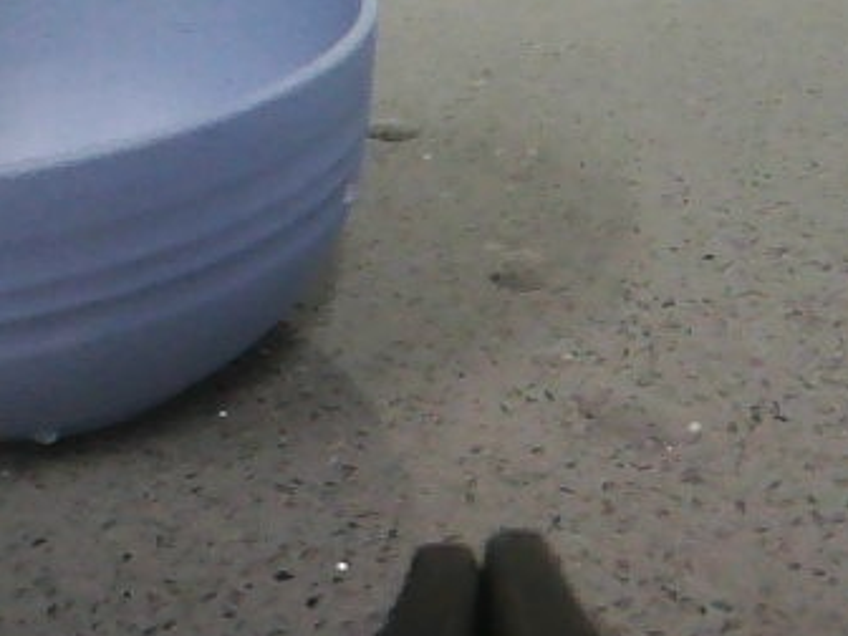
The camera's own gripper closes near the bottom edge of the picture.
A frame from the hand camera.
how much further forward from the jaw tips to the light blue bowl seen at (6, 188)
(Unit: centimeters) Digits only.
7.7

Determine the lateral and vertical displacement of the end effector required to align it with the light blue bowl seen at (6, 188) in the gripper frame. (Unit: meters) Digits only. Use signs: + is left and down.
[+0.070, -0.022]

